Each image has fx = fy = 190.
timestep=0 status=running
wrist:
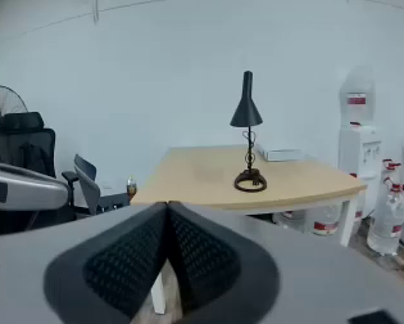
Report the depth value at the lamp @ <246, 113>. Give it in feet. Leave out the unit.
2.6
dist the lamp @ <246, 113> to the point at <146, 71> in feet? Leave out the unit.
3.8
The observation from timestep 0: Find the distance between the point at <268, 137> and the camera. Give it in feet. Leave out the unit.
5.6
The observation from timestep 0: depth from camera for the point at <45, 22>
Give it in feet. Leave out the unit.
4.3
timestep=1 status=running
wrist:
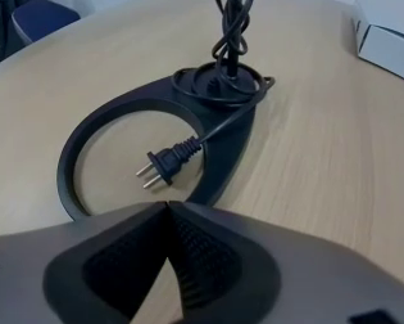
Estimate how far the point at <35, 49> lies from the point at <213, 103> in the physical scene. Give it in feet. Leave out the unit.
1.5
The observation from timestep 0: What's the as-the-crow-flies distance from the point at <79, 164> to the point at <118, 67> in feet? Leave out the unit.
3.2
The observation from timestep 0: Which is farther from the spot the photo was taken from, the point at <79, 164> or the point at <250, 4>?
point at <250, 4>
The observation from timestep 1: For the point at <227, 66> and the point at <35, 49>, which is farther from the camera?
point at <35, 49>
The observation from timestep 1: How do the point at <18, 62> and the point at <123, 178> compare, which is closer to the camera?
point at <123, 178>
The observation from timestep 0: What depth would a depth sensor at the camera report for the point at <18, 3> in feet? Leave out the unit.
3.9
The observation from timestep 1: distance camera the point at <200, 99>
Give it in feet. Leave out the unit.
0.6
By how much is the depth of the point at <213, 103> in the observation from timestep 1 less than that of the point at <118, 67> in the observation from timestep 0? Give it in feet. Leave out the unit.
4.4
